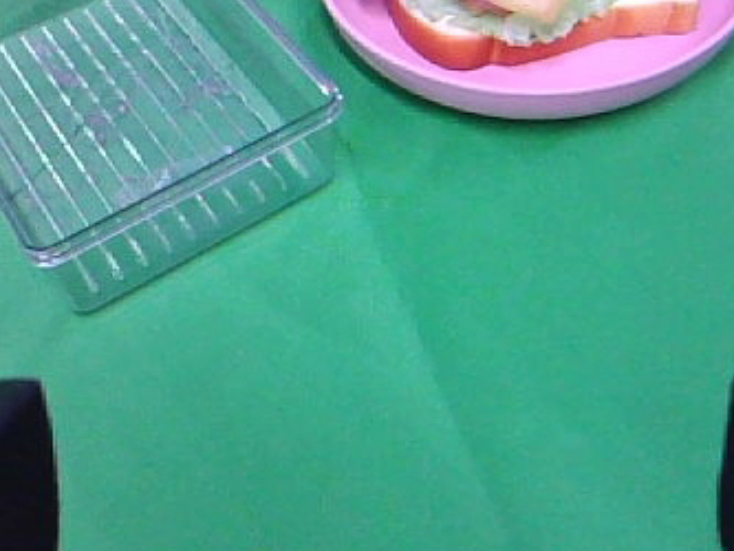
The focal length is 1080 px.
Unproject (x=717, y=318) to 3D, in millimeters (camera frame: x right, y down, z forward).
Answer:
(133, 16, 416)

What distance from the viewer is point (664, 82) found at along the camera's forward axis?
461 millimetres

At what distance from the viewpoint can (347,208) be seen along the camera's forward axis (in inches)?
17.94

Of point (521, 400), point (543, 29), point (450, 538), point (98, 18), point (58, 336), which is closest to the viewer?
point (450, 538)

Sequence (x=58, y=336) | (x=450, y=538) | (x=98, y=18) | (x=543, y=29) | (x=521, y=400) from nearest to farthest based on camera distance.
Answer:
(x=450, y=538), (x=521, y=400), (x=58, y=336), (x=543, y=29), (x=98, y=18)

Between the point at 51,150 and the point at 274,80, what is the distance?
104 millimetres

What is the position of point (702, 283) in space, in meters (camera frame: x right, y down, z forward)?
(0.130, 0.003, 0.425)

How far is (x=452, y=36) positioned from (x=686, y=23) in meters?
0.11

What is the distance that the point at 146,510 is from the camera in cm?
38.7

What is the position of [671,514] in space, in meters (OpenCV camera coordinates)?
(0.102, 0.079, 0.374)

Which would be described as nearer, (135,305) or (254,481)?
(254,481)

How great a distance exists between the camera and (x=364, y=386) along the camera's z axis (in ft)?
1.34

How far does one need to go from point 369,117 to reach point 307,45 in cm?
5.7

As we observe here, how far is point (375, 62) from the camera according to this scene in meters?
0.48

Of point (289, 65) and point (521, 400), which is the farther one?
point (289, 65)

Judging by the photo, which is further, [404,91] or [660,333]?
[404,91]

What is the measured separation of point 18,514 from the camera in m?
0.11

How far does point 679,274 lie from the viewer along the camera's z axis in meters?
0.43

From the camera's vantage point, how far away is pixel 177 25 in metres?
0.53

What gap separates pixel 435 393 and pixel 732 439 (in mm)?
287

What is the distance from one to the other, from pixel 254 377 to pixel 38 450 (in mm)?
296

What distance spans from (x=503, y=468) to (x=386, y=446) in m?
0.04

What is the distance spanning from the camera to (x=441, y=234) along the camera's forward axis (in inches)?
17.53
